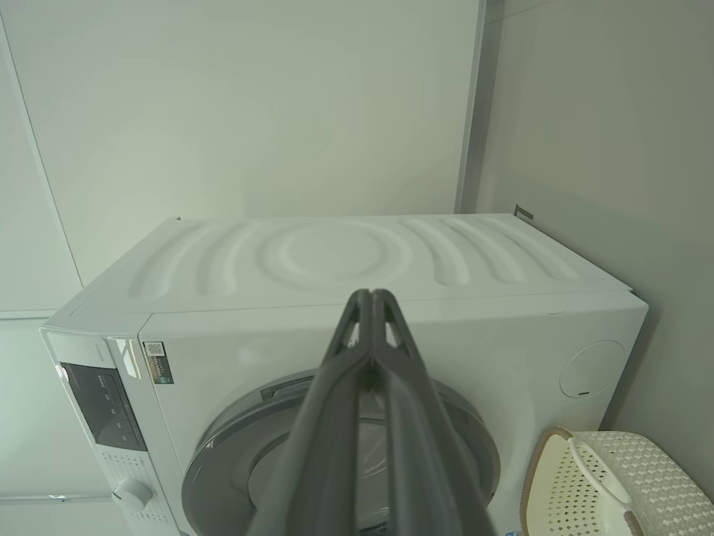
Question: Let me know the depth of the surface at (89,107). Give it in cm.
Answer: 95.3 cm.

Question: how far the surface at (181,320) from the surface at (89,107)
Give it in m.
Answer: 0.835 m.

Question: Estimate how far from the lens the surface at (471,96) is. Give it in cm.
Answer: 105.9 cm.

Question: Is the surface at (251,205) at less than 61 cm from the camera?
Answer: No.

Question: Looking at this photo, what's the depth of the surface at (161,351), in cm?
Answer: 43.4 cm.

